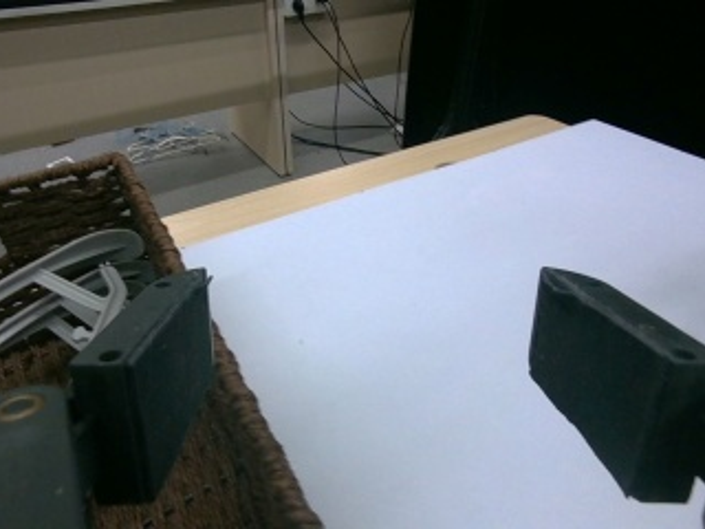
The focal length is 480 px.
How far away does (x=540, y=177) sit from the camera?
554 millimetres

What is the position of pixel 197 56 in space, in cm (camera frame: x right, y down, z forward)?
(-49.6, -66.5, 150.1)

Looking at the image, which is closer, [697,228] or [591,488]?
[591,488]

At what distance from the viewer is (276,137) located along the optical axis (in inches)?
72.43

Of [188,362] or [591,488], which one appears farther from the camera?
[591,488]

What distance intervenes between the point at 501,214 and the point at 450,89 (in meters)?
1.160

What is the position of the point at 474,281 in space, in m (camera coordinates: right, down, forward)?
(0.103, 0.014, 0.410)

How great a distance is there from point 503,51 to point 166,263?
54.68 inches

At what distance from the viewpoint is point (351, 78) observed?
1.781 metres

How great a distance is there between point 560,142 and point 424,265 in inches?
12.99

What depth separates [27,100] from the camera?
1.336 meters

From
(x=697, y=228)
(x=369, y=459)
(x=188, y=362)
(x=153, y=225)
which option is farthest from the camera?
(x=697, y=228)

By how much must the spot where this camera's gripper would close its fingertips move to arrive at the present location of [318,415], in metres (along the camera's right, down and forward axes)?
(-0.027, 0.089, 0.190)

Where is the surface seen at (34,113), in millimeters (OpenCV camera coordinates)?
(-941, -446, 1366)

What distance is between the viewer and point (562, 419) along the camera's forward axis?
0.304m

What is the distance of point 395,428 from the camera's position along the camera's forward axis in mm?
298

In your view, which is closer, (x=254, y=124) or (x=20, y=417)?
(x=20, y=417)

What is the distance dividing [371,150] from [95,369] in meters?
2.021

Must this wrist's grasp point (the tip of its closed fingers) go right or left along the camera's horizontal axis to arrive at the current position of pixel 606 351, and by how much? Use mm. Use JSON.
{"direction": "right", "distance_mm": 37}

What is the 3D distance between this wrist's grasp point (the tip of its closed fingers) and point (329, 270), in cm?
30.6

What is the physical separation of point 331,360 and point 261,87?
5.017ft

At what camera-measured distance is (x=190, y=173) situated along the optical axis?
194.8 cm

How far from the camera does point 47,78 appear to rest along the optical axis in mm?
1330

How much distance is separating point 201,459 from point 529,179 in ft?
1.486

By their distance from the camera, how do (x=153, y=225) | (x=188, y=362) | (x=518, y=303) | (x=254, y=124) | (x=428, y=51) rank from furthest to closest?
(x=254, y=124), (x=428, y=51), (x=518, y=303), (x=153, y=225), (x=188, y=362)

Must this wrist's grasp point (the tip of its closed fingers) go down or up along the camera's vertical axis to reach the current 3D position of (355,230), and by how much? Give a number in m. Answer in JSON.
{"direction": "up", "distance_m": 0.041}

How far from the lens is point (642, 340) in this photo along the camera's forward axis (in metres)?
0.073
